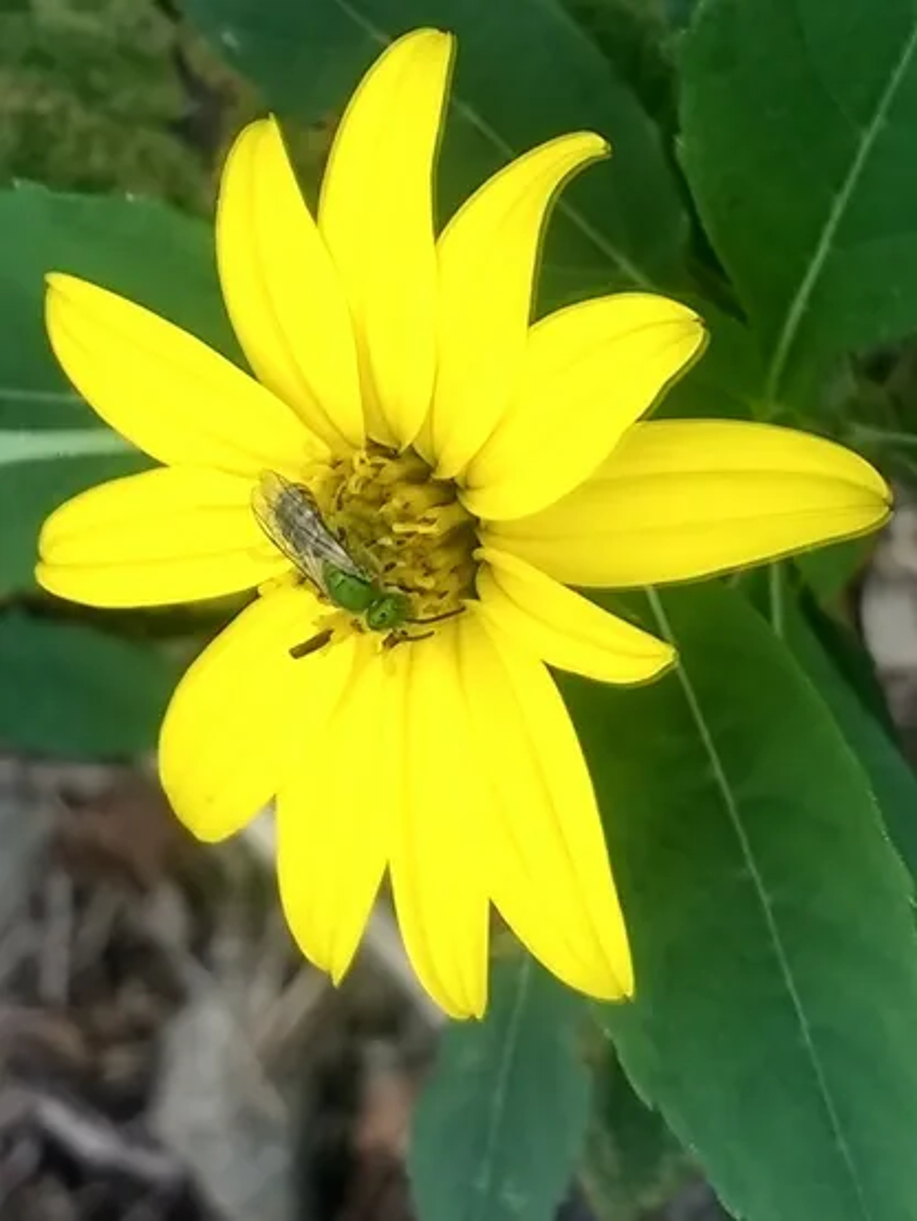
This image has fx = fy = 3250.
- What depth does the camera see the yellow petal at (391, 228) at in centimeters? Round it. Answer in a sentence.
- The photo places the yellow petal at (391, 228) at a depth of 19 centimetres.
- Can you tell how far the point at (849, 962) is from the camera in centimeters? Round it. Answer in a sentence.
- The range from the camera to the point at (849, 962) is 21 centimetres.
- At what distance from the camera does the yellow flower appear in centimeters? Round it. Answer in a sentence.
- The depth at the yellow flower is 20 centimetres.
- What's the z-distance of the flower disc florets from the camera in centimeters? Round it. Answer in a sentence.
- From the lens, the flower disc florets are about 20 centimetres away.
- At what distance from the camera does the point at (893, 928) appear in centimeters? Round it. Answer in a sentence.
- The depth of the point at (893, 928) is 21 centimetres.
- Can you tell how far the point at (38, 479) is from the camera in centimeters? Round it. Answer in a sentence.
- The camera sees the point at (38, 479) at a depth of 25 centimetres.
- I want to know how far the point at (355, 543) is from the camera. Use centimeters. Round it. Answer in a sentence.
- From the lens, the point at (355, 543) is about 20 centimetres away.
